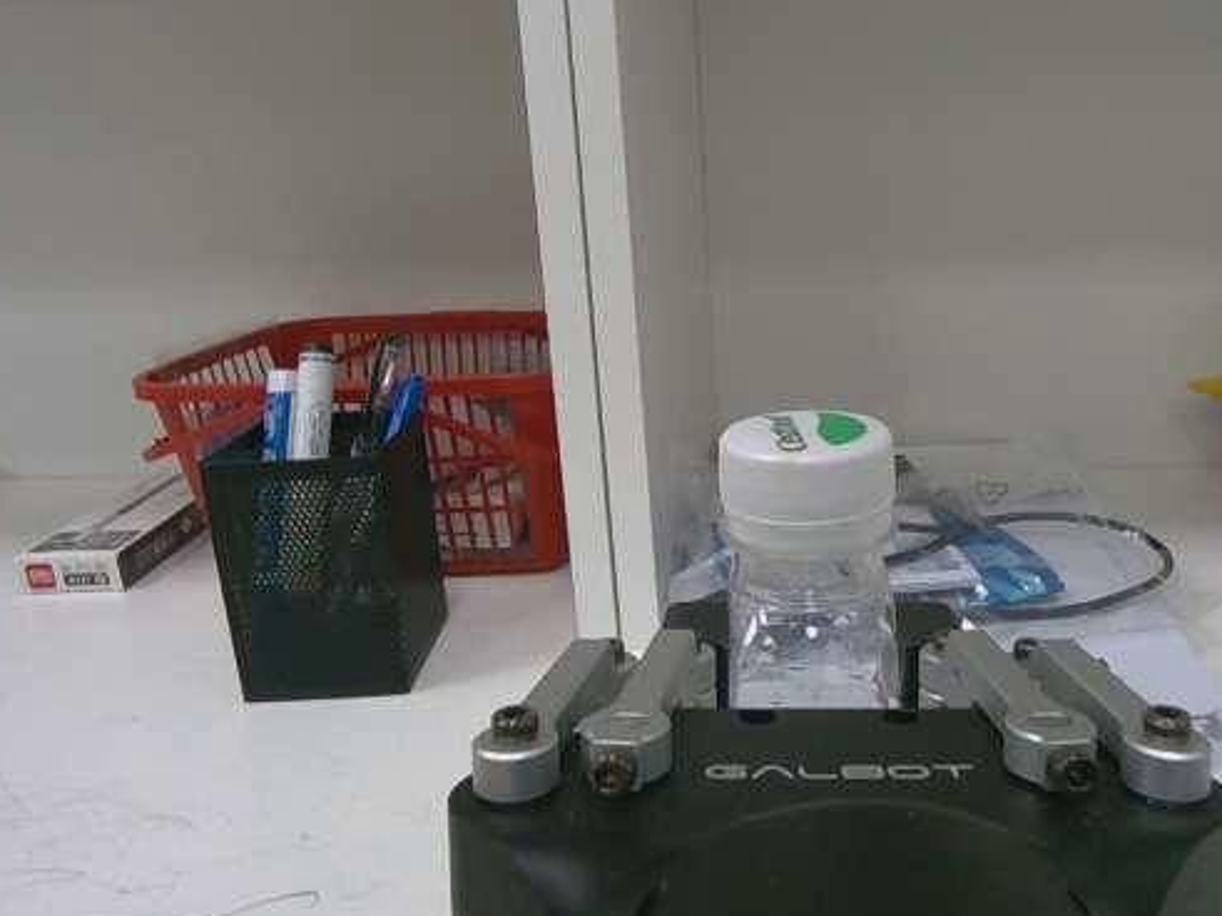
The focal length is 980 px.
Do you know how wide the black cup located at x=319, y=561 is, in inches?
3.6 in
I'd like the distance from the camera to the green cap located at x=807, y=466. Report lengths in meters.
0.177 m
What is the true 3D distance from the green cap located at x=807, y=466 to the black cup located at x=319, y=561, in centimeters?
30.0 cm
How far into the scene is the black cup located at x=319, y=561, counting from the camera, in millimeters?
403 mm
